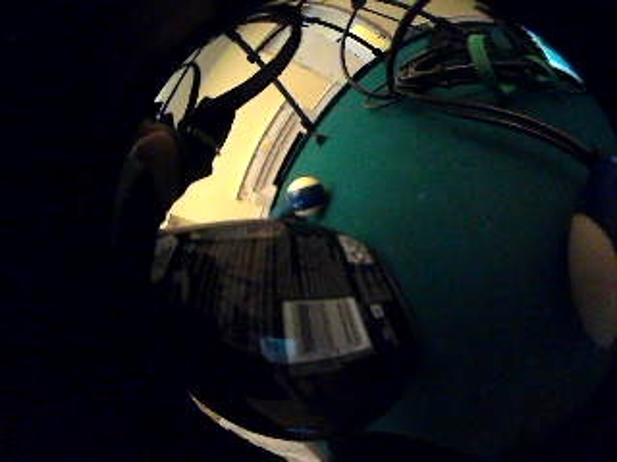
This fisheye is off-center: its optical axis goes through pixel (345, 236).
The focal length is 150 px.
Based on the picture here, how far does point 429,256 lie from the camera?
0.265 feet

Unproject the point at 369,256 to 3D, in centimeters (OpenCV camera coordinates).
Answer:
(1.8, 1.6, 10.8)

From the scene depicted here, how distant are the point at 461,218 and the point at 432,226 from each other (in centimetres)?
1.9

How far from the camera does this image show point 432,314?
0.225ft

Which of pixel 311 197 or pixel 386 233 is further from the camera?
pixel 311 197

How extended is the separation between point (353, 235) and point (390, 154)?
0.092m

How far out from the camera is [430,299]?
73mm

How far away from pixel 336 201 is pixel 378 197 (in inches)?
3.18

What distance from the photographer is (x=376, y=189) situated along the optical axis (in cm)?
13.6

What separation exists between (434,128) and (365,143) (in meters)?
0.110

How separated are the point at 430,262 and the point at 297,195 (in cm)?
18.0

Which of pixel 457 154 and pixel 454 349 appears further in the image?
pixel 457 154

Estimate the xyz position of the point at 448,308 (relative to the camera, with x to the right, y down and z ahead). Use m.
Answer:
(0.056, 0.040, 0.063)

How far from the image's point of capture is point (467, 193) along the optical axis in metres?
0.067

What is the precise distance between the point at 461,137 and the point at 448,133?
1.3cm

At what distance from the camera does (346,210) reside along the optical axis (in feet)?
0.559

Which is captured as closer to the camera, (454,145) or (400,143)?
(454,145)

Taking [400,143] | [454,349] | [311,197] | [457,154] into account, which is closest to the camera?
[454,349]

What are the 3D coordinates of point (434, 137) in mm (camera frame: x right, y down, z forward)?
(73, -81, 91)

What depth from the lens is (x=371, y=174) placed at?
150 mm

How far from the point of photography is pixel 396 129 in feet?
0.442

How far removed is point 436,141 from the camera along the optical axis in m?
0.089

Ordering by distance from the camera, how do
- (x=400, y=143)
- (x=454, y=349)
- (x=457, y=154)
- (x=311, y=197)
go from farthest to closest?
(x=311, y=197) > (x=400, y=143) > (x=457, y=154) > (x=454, y=349)
